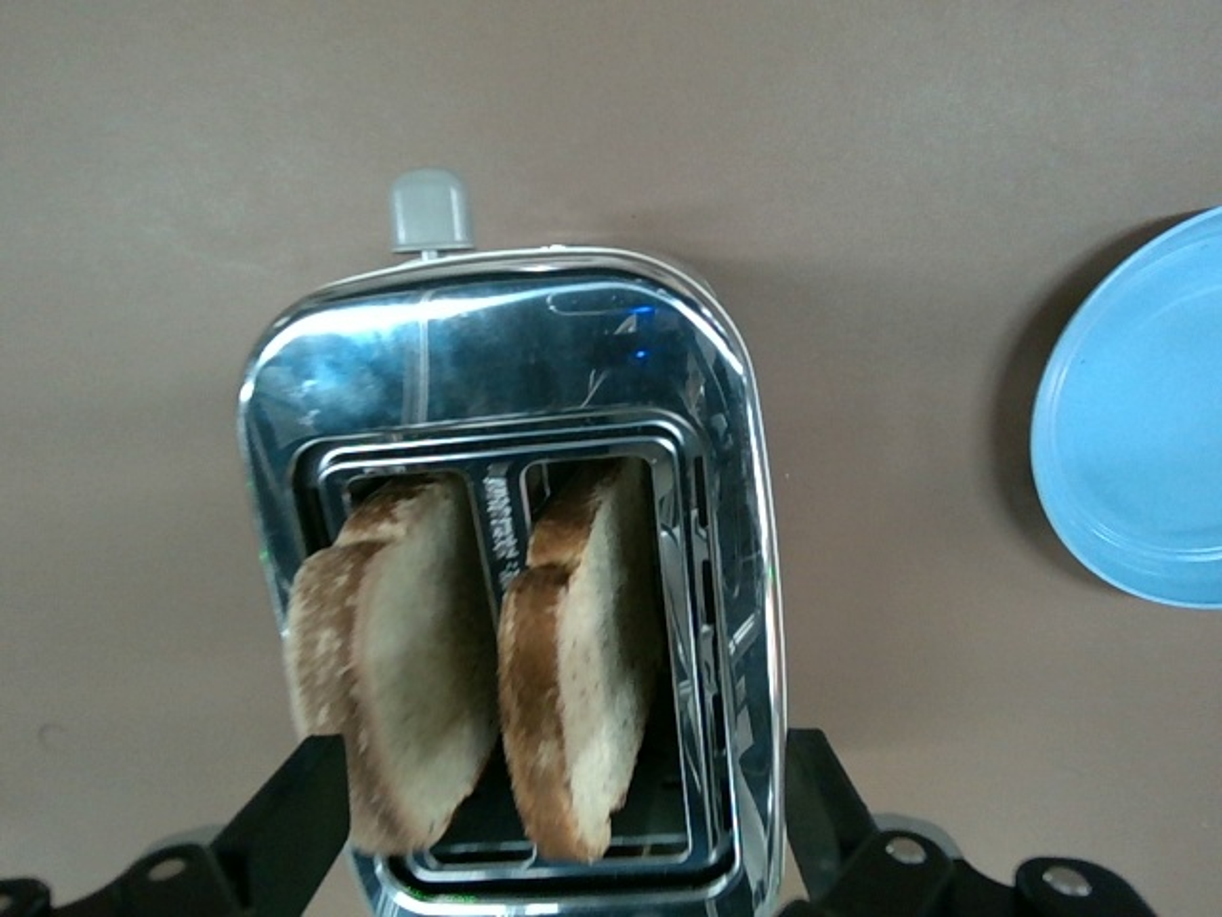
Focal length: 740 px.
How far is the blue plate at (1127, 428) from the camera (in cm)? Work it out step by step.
True size ~ 16.5 cm
Opposite edges: (1126, 260), (1126, 589)
Size in pixels = 589 - 260 = 329 px
Distance from the camera = focal length * true size / size in pixels = 740 * 16.5 / 329 = 37.1 cm
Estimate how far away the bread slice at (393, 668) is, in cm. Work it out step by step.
True size ~ 9.8 cm
Opposite edges: (368, 500), (420, 846)
Size in pixels = sqrt((420 - 368)**2 + (846 - 500)**2) = 350 px
Distance from the camera = focal length * true size / size in pixels = 740 * 9.8 / 350 = 20.7 cm
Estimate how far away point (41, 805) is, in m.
0.484
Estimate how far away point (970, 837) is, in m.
0.448
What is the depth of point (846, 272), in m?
0.359
